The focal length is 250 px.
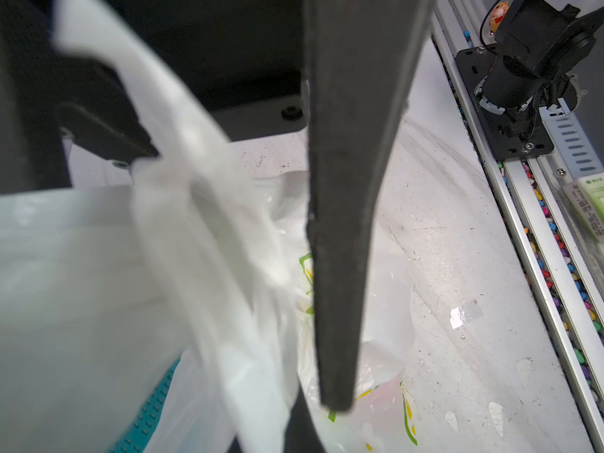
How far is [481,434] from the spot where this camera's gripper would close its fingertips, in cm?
32.8

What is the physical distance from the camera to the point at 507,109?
15.80 inches

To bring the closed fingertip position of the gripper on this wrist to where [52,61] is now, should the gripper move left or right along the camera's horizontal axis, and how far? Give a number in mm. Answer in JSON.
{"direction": "left", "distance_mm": 49}

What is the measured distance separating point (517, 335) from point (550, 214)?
162mm

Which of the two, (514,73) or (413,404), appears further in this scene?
(514,73)

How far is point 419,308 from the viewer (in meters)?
0.339

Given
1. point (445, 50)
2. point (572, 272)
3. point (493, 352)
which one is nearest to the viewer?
point (493, 352)

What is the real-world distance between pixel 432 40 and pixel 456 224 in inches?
13.25

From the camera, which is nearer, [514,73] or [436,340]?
[436,340]

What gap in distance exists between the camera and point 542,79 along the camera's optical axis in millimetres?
354

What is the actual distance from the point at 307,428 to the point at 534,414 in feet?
1.221

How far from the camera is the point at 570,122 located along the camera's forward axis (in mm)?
400

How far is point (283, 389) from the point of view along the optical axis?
0.074 m

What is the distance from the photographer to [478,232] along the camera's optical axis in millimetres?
365

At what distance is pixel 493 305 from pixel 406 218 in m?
0.139

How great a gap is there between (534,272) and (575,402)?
0.429ft

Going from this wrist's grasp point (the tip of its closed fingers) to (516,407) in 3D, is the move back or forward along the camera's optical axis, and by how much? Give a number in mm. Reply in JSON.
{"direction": "forward", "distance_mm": 209}

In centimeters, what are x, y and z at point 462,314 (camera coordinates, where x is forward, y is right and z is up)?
(33.4, 19.5, -10.1)

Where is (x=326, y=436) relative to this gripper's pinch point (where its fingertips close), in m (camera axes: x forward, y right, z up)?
(0.201, 0.036, -0.173)

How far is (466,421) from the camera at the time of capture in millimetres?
301

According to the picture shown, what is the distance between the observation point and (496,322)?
1.083 ft

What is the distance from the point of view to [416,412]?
30.5cm

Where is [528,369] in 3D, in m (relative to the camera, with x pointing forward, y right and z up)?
(0.314, 0.253, -0.150)

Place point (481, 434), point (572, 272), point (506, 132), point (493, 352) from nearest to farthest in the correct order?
1. point (481, 434)
2. point (493, 352)
3. point (572, 272)
4. point (506, 132)

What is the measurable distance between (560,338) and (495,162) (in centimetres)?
22.0

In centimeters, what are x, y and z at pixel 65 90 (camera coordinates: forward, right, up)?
(5.6, -5.7, 3.1)
